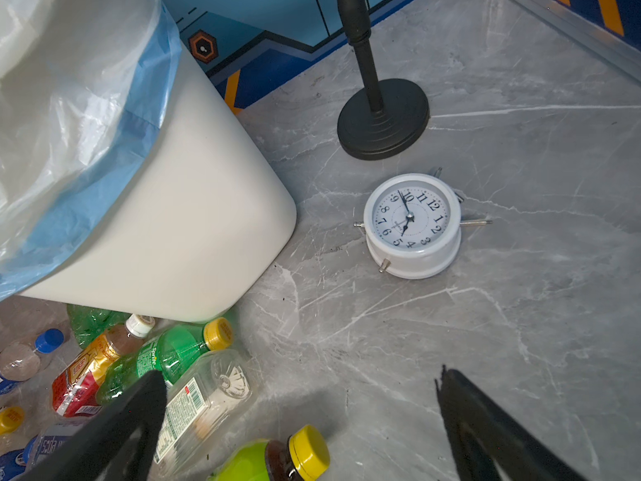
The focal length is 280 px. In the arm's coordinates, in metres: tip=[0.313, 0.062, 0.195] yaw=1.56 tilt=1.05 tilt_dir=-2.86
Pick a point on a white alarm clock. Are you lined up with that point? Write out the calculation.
White alarm clock: pixel (412, 224)
Going straight down, the gripper lands at: (394, 389)
Offset right in the picture ≈ 0.043 m
Offset up in the picture ≈ 0.122 m
Picture right, in the arm's axes = (cos(yaw), sin(yaw)) = (cos(1.56), sin(1.56)) = (0.011, 1.000)
Picture up, in the arm's axes = (-sin(yaw), cos(yaw)) = (-1.000, 0.011)
Move = offset right × picture right + offset up × picture up = 0.043 × (0.011, 1.000) + 0.122 × (-1.000, 0.011) = (-0.122, 0.044) m
New position = tip + move = (0.313, 0.062) + (-0.122, 0.044) = (0.191, 0.106) m
Length of the move = √((-0.122)² + 0.044²) = 0.130 m
Lined up (within 0.02 m)? 0.130 ≥ 0.02, so no
